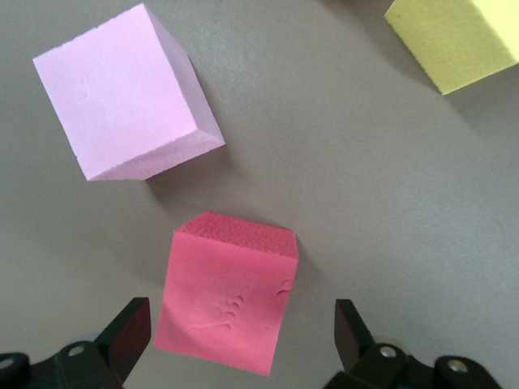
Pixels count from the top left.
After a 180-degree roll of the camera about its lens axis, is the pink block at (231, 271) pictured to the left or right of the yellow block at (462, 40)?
right
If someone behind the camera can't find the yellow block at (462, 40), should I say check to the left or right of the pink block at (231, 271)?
right
